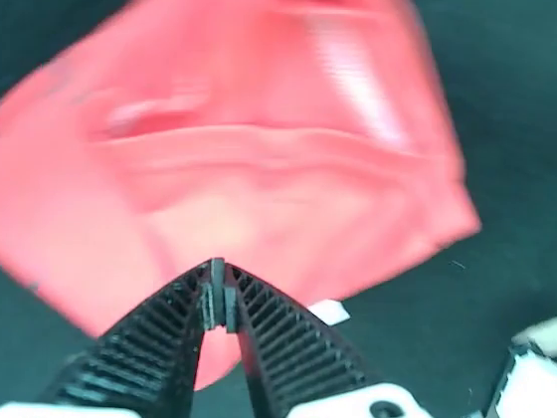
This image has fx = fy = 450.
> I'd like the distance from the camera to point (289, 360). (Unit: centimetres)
~9.0 cm
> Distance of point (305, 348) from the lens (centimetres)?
~9.3 cm
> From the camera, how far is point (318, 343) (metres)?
~0.094 m
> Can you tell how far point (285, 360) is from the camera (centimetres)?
~9.0 cm
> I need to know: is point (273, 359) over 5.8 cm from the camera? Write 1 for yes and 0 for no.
1
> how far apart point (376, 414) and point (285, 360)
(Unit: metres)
~0.020 m
